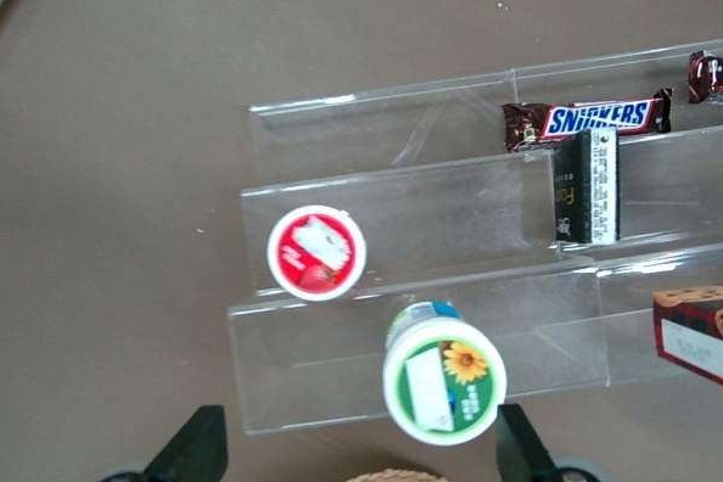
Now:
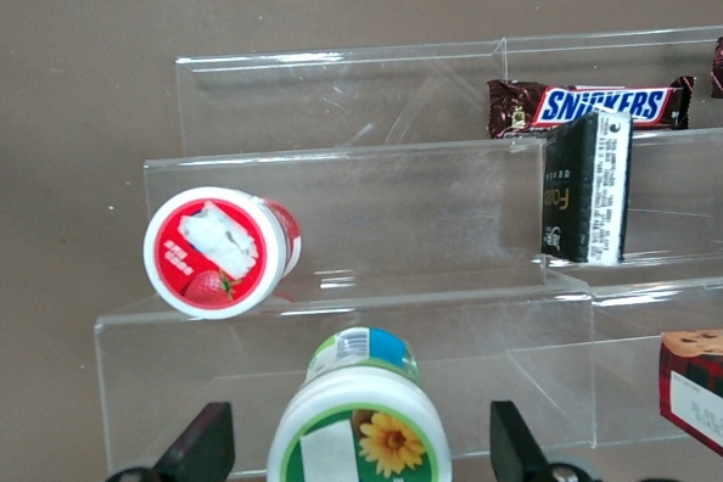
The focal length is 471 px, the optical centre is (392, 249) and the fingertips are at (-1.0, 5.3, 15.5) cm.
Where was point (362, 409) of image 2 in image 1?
[445, 340]
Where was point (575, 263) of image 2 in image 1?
[582, 244]
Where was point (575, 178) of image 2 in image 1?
[577, 179]
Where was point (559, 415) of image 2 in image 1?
[578, 363]
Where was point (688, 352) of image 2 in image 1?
[671, 303]
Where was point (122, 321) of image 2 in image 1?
[248, 309]
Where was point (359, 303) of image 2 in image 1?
[421, 285]
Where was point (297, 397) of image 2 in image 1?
[398, 339]
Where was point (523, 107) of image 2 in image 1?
[533, 124]
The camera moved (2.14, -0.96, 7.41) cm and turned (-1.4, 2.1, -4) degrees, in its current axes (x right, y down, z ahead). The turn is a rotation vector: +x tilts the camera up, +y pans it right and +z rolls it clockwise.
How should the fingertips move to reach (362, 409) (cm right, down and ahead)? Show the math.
Same point in image 1: (445, 340)
Lens distortion: small
Without the rotation = (445, 340) rotated by (1.4, -2.1, 4) degrees = (421, 331)
Disparity in y = 331 - 409 = -78 px
Pixels from centre = 331 - 249 = 82 px
Depth = (focal length * move down - pixels from centre * move ahead) / disparity = (471 * (-0.96) - 82 * 7.41) / (-78) = (-452.16 - 607.62) / (-78) = -1059.78 / (-78) = 13.6 cm
Right of the camera = (x - centre x) * depth / focal length = (362 - 392) * 13.6 / 471 = -0.9 cm
Down from the camera = (y - centre y) * depth / focal length = (409 - 249) * 13.6 / 471 = 4.6 cm
Offset = (right, down, depth) - fingertips = (-0.9, 4.6, 13.6) - (-1.0, 5.3, 15.5) = (0.1, -0.7, -1.9) cm
Is that point where the fingertips would close? yes
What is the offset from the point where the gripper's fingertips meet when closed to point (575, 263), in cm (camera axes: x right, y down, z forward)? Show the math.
Same point in image 1: (582, 244)
Lens distortion: small
Without the rotation = (582, 244) rotated by (1.4, -2.1, 4) degrees = (563, 245)
Disparity in y = 245 - 263 = -18 px
Pixels from centre = 245 - 249 = -4 px
Depth = (focal length * move down - pixels from centre * move ahead) / disparity = (471 * (-0.96) - (-4) * 7.41) / (-18) = (-452.16 - (-29.64)) / (-18) = -422.52 / (-18) = 23.5 cm
Right of the camera = (x - centre x) * depth / focal length = (575 - 392) * 23.5 / 471 = 9.1 cm
Down from the camera = (y - centre y) * depth / focal length = (263 - 249) * 23.5 / 471 = 0.7 cm
Offset = (right, down, depth) - fingertips = (9.1, 0.7, 23.5) - (-1.0, 5.3, 15.5) = (10.1, -4.6, 8.0) cm
Is that point where the fingertips would close? no
